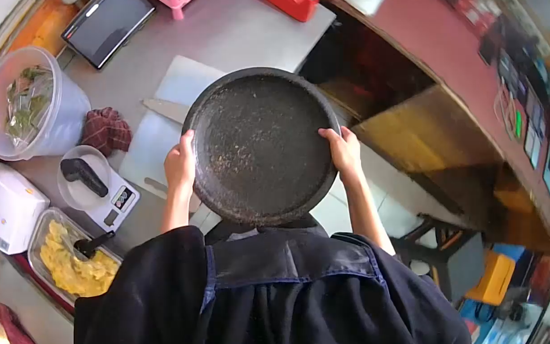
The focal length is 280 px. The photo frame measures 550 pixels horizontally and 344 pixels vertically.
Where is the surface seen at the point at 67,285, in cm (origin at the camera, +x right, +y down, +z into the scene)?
(-54.2, 32.2, 53.9)

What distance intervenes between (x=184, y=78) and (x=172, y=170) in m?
0.302

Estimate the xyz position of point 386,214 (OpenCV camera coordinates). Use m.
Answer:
(0.674, 0.263, 1.564)

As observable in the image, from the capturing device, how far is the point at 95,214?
22.87 inches

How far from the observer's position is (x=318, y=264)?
27.9cm

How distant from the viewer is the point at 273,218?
1.618 ft

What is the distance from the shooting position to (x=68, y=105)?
1.550ft

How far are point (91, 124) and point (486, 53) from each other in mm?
1393

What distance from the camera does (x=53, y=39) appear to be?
19.92 inches

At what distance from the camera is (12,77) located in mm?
402

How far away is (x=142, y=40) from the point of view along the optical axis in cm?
63.7

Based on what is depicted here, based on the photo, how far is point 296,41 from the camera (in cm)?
70.7

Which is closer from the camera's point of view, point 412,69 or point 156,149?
point 156,149

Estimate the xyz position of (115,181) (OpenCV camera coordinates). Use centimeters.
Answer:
(-38.4, 2.8, 58.9)

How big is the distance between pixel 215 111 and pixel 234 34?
0.987ft

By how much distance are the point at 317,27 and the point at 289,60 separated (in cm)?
14.9

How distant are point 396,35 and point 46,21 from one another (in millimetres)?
1018

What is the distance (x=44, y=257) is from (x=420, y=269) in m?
1.540

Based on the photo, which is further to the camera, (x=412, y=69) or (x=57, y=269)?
(x=412, y=69)

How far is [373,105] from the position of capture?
1.377 meters
